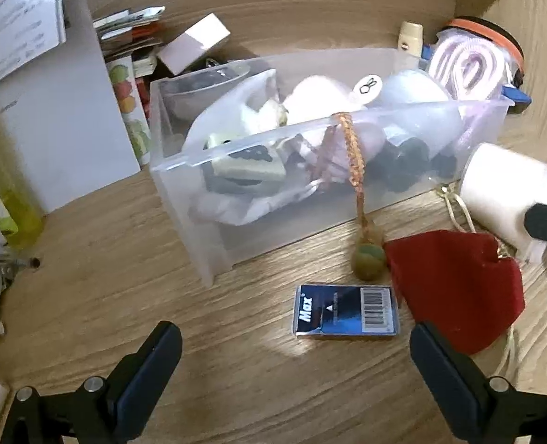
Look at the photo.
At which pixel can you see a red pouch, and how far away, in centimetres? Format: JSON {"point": [459, 286], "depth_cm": 12.0}
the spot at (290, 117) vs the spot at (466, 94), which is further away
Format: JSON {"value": "spot at (466, 94)"}
